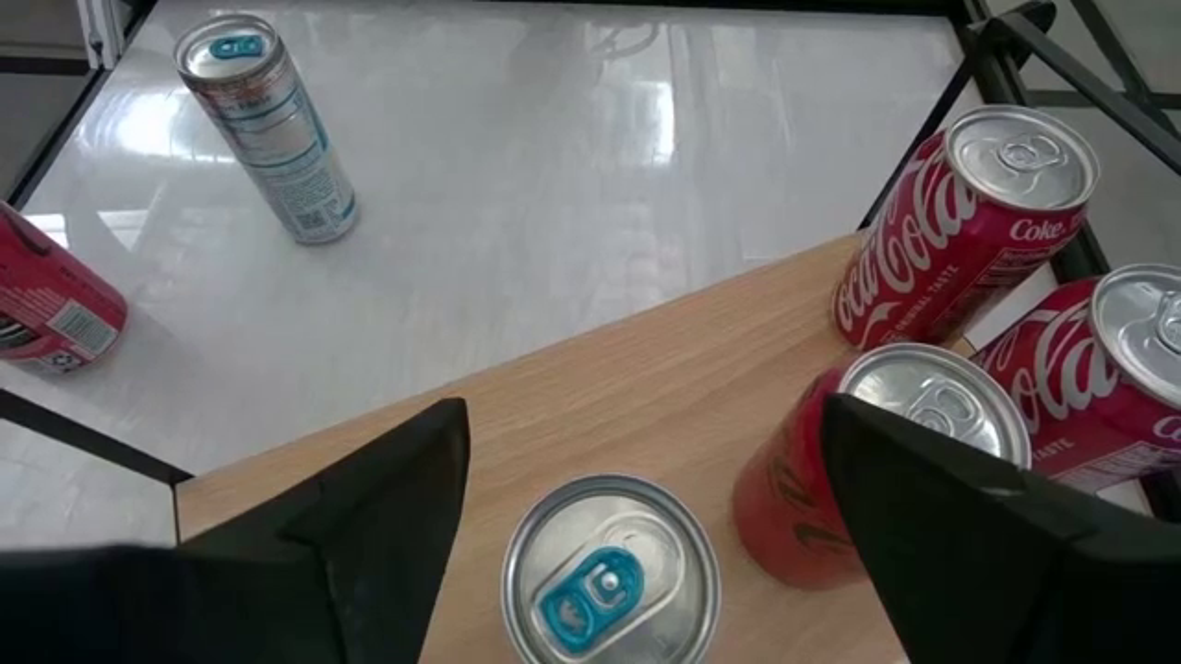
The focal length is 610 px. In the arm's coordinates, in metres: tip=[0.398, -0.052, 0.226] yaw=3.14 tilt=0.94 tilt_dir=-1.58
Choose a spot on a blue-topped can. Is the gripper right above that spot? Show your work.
Blue-topped can: pixel (613, 581)
Going straight down, the gripper lands at: (629, 508)
Error right in the picture ~ -0.004 m
Error up in the picture ~ -0.016 m
Picture right, in the arm's axes = (cos(yaw), sin(yaw)) = (cos(3.14), sin(3.14)) = (-1.000, 0.002)
Picture up, in the arm's axes = (-sin(yaw), cos(yaw)) = (-0.002, -1.000)
Move = error right * picture right + error up * picture up = -0.004 * (-1.000, 0.002) + (-0.016) * (-0.002, -1.000) = (0.004, 0.016) m
Target = tip + move = (0.398, -0.052) + (0.004, 0.016) = (0.402, -0.036) m
Length of the move = sqrt(0.004**2 + 0.016**2) = 0.016 m
Lined up (within 0.02 m)? 0.016 < 0.02, so yes
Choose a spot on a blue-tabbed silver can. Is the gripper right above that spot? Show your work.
Blue-tabbed silver can: pixel (235, 65)
Going straight down, the gripper lands at: (629, 508)
Error right in the picture ~ -0.186 m
Error up in the picture ~ 0.232 m
Picture right, in the arm's axes = (cos(yaw), sin(yaw)) = (cos(3.14), sin(3.14)) = (-1.000, 0.002)
Picture up, in the arm's axes = (-sin(yaw), cos(yaw)) = (-0.002, -1.000)
Move = error right * picture right + error up * picture up = -0.186 * (-1.000, 0.002) + 0.232 * (-0.002, -1.000) = (0.186, -0.232) m
Target = tip + move = (0.398, -0.052) + (0.186, -0.232) = (0.584, -0.284) m
Length of the move = sqrt(0.186**2 + (-0.232)**2) = 0.297 m
Lined up (within 0.02 m)? 0.297 >= 0.02, so no
